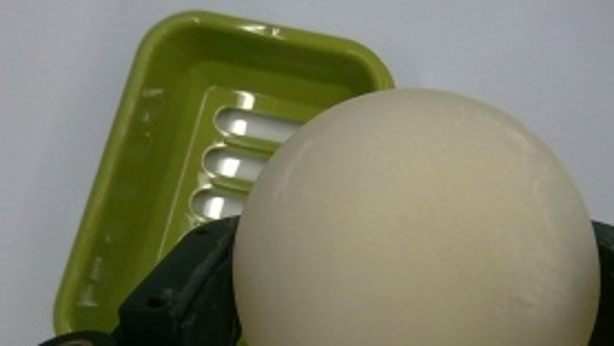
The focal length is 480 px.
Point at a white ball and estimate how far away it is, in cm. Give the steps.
Position in the image: (417, 256)
Endpoints: (236, 273), (597, 273)
Apparent size = 597 − 236 = 361 px
Real size ≈ 6.1 cm
Distance from the camera = focal length × real size / apparent size = 480 × 6.1 / 361 = 8.1 cm
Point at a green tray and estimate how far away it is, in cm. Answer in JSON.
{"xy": [233, 78], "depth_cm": 19.2}
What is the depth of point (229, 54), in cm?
18.4
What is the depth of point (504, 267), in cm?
7.6
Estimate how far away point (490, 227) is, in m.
0.08
